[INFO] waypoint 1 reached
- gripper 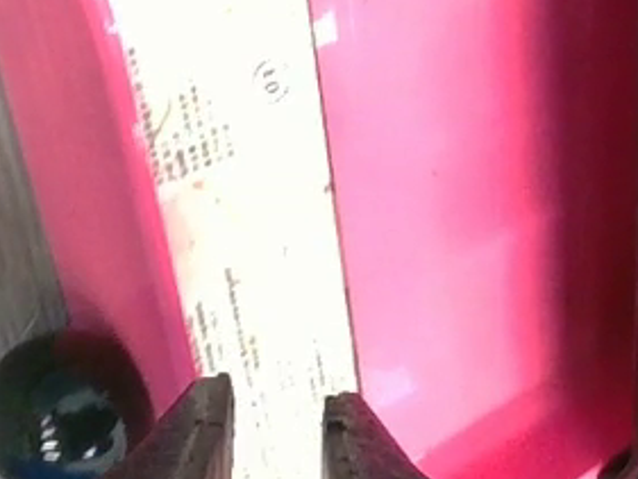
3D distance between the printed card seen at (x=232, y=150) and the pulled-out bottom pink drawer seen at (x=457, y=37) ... 3 inches
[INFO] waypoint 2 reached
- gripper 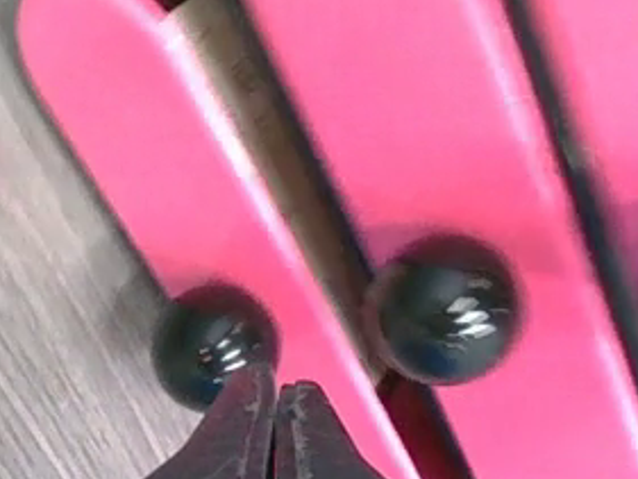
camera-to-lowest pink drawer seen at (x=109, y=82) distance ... 8 inches
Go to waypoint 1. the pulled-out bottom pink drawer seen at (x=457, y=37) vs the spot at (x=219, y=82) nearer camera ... the spot at (x=219, y=82)
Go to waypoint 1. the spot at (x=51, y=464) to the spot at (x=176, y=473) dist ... 3 inches
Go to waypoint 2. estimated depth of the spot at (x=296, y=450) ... 4 inches
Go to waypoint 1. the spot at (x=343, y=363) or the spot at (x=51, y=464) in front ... the spot at (x=51, y=464)
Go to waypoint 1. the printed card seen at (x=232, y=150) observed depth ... 7 inches
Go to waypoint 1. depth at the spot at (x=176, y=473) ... 4 inches
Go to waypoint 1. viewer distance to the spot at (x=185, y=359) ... 6 inches
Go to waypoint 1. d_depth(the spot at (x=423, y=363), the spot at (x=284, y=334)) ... 2 inches
